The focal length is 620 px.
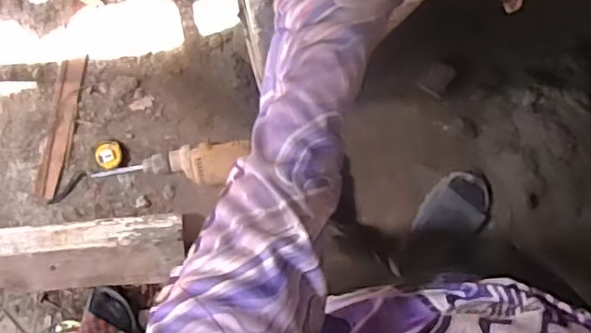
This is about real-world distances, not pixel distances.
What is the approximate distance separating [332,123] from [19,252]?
972 millimetres

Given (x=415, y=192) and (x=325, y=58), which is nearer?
(x=325, y=58)

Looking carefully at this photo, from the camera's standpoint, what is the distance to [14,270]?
1.138 meters

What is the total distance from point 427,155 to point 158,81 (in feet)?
1.756

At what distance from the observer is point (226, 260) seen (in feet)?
0.990

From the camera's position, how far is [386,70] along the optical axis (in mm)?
1227

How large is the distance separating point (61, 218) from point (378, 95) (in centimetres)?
66.7

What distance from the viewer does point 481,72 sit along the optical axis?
1.219 metres

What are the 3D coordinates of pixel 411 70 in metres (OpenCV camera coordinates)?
(0.204, -0.182, 1.231)

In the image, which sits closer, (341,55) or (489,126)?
(341,55)

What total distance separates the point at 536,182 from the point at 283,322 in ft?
3.306

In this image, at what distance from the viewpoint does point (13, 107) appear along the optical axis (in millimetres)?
1163

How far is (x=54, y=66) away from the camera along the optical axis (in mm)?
1166

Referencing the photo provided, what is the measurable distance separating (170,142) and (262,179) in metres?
0.941

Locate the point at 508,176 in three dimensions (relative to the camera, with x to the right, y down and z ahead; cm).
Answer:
(36.5, 1.6, 123.4)

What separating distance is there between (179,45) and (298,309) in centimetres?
97.2

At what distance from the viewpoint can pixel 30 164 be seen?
1.174m

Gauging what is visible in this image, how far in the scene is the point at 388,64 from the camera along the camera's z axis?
122.7 cm

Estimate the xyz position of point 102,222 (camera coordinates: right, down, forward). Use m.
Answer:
(-0.369, 0.106, 1.130)

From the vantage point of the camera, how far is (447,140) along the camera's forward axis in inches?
49.22

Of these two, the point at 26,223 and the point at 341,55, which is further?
the point at 26,223
